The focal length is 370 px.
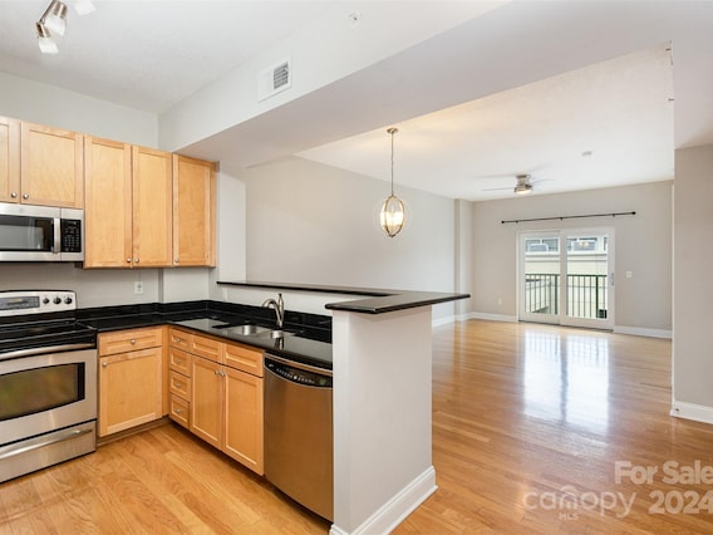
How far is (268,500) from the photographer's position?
220 centimetres

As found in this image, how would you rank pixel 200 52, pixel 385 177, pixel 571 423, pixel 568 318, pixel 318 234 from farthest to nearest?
pixel 568 318 → pixel 385 177 → pixel 318 234 → pixel 571 423 → pixel 200 52

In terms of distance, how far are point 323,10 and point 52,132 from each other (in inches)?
86.7

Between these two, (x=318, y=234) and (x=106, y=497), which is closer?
(x=106, y=497)

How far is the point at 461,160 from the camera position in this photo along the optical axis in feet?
17.2

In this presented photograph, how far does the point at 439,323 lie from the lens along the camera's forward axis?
7936 mm

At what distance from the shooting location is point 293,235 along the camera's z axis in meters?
4.88

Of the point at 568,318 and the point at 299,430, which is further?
the point at 568,318

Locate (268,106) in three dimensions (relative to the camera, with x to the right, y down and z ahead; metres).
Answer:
(-0.59, -1.07, 2.46)

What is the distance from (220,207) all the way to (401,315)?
243 centimetres

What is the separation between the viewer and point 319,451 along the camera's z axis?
1932mm

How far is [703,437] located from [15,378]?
5.05 meters

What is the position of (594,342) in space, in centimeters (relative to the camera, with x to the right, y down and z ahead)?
(399, 126, 647)

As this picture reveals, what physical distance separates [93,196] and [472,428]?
11.9ft

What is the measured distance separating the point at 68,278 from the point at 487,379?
4.36 meters

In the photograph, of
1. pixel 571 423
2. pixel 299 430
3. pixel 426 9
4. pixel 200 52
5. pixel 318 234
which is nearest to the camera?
pixel 426 9

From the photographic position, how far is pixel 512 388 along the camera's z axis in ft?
13.6

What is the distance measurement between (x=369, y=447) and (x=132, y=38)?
2.83 m

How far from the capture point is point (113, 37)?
7.56ft

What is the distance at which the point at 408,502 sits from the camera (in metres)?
2.14

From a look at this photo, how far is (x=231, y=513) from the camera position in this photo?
208cm

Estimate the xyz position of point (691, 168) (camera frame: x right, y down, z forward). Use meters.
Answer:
(2.93, -0.87, 3.40)
